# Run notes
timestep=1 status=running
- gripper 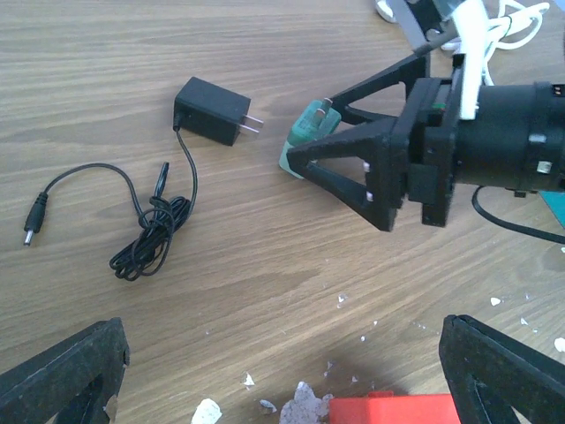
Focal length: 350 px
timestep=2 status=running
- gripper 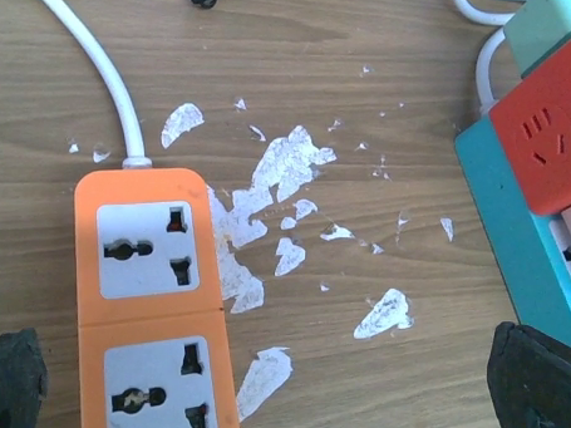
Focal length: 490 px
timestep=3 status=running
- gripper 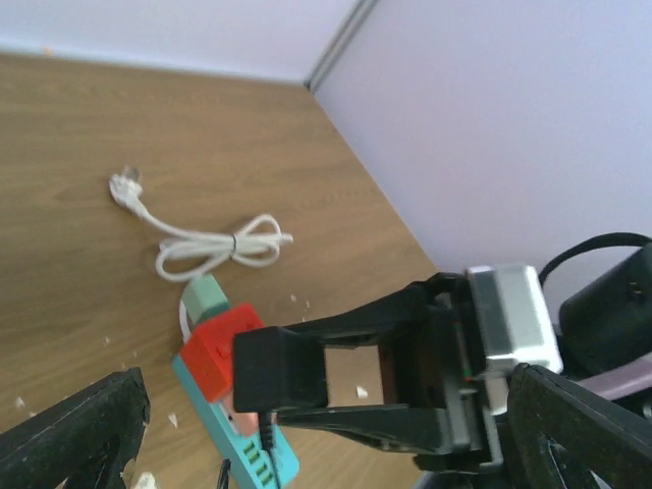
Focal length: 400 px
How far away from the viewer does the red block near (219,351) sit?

33.6 centimetres.

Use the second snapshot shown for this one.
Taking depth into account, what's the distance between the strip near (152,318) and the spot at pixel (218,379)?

3.0 centimetres.

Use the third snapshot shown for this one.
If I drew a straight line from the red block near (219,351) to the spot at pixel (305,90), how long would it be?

69.8 centimetres.

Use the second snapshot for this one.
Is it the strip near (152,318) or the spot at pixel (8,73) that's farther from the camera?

The spot at pixel (8,73).

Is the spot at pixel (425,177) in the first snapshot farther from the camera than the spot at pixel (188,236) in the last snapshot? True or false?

False.

